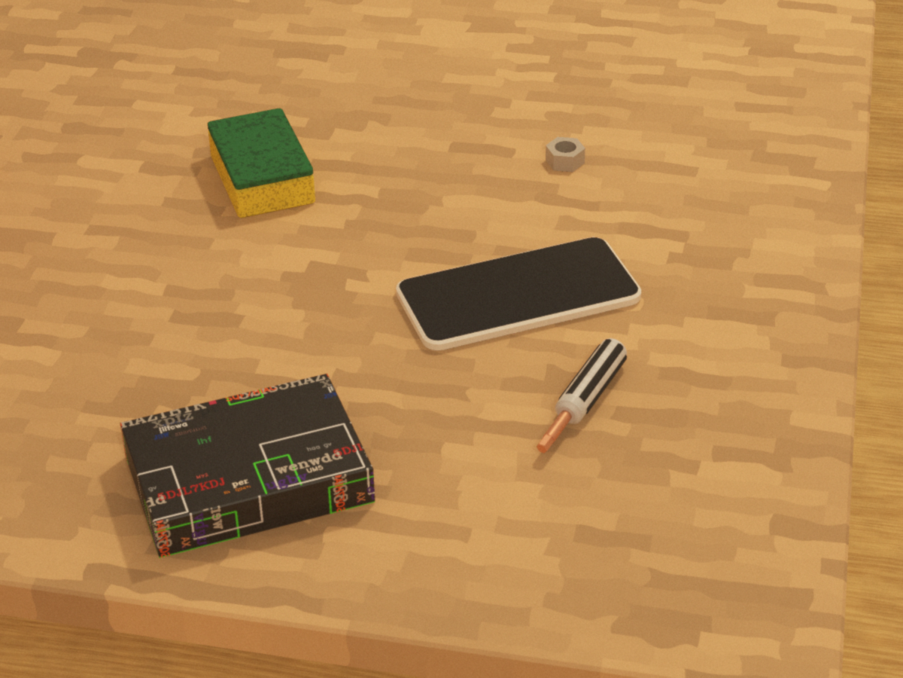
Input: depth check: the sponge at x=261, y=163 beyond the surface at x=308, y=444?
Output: Yes.
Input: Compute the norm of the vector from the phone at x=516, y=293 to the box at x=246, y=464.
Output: 0.25 metres.
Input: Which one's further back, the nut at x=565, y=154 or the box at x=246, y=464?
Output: The nut.
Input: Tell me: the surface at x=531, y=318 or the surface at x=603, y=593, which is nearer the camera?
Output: The surface at x=603, y=593.
